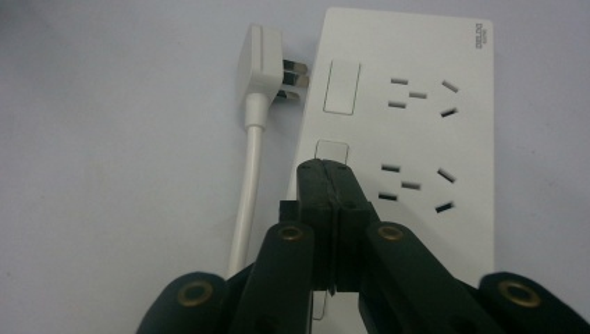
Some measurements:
Q: Based on this photo, what's the distance between the surface at (370, 226) and the rocker switch located at (331, 150)?
[1] 0.8 inches
[2] 1.4 inches
[3] 4.3 inches
[4] 2.5 inches
A: 4
Q: Based on this photo, what's the distance between the surface at (522, 283) and the surface at (121, 308)?
[1] 10.3 inches
[2] 6.4 inches
A: 2
Q: Based on this photo, what's the distance between the surface at (381, 312) and the surface at (409, 195)?
[1] 2.7 inches
[2] 1.7 inches
A: 1
Q: Based on this photo, what's the distance between the surface at (88, 255) and the surface at (415, 49)?
[1] 5.2 inches
[2] 11.5 inches
[3] 3.5 inches
[4] 7.7 inches
A: 4
